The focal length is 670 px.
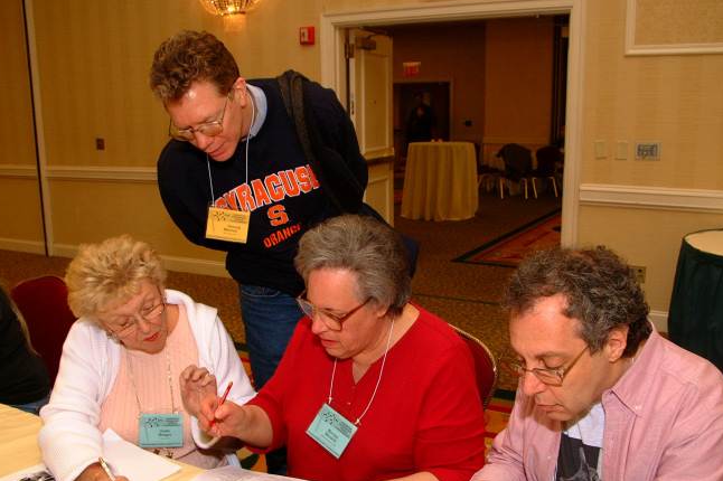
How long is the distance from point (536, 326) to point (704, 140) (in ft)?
11.5

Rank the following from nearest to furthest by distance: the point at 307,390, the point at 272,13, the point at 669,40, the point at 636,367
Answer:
the point at 636,367
the point at 307,390
the point at 669,40
the point at 272,13

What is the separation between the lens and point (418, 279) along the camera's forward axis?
223 inches

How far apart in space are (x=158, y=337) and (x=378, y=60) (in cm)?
460

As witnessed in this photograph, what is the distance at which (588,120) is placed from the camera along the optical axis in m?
4.36

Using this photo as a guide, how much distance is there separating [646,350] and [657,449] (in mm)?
176

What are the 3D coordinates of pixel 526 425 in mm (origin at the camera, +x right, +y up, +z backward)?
(371, -416, -1485)

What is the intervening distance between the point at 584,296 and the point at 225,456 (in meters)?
1.18

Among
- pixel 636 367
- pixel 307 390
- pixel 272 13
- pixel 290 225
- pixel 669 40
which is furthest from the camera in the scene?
pixel 272 13

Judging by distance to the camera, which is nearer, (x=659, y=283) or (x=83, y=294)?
(x=83, y=294)

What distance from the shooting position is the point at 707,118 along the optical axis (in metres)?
4.06

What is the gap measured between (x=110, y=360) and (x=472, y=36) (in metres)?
12.8

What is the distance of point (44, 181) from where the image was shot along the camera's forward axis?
267 inches

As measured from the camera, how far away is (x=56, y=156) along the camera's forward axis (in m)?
6.68

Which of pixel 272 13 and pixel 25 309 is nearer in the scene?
pixel 25 309

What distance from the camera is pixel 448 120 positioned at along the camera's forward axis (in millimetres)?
14006

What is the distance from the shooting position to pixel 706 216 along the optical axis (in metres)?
4.15

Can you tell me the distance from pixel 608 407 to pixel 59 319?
1.90 metres

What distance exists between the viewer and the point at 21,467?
152 cm

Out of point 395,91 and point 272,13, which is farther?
point 395,91

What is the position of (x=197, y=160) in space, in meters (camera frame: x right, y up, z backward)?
(-0.52, 0.25, -2.12)

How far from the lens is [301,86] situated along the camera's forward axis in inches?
82.1

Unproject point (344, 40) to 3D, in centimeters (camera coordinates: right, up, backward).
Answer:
(-14, 156, -526)
